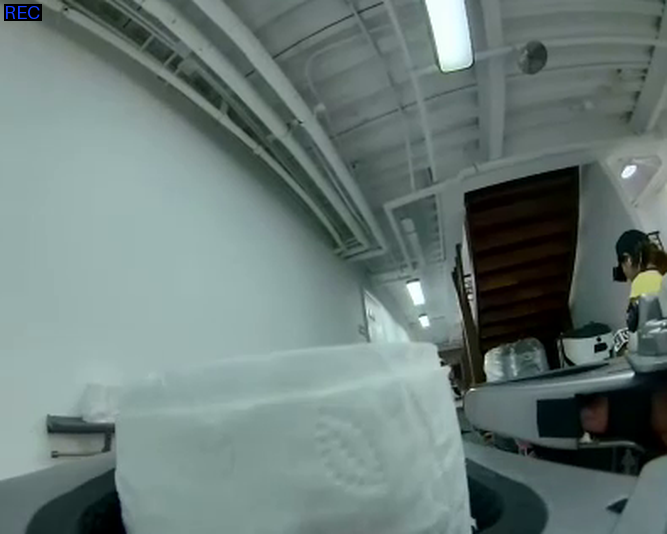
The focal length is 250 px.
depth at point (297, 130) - 153 centimetres.
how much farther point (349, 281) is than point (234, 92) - 168 centimetres.
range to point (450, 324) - 520 centimetres.
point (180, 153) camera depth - 108 centimetres.
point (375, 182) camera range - 240 centimetres.
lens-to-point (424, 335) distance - 543 centimetres.
